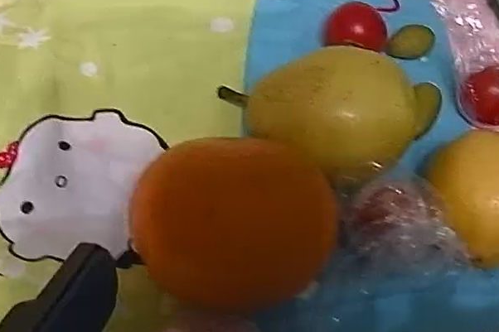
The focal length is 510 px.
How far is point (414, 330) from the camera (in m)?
0.172
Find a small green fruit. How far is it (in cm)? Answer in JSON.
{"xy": [414, 40], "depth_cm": 26.8}
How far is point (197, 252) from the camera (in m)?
0.129
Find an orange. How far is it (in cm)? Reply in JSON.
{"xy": [236, 224], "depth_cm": 13.1}
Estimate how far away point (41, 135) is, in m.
0.175
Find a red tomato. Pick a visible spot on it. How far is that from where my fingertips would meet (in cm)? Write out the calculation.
Where the fingertips would meet: at (323, 239), depth ≈ 13.1 cm
Red tomato: at (356, 26), depth ≈ 24.4 cm
Forward = object depth - fingertip depth = 24.4 - 13.1 = 11.3 cm
Right of the fingertips ≈ 1.6 cm
Down from the fingertips ≈ -7.4 cm
Distance = √(forward² + right² + down²) = √(11.3² + 1.6² + (-7.4)²) = 13.6 cm
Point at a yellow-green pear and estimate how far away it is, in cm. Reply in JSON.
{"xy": [336, 113], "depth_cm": 17.8}
